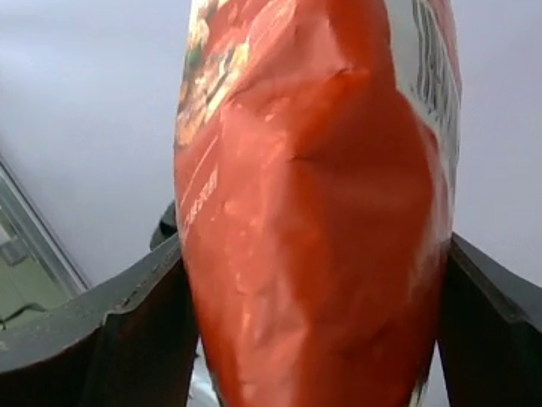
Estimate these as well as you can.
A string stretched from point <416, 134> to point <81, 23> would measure 861 millimetres.
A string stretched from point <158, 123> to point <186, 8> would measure 171 millimetres.
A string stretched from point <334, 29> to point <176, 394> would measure 81 millimetres.
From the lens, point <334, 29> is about 88 millimetres away.
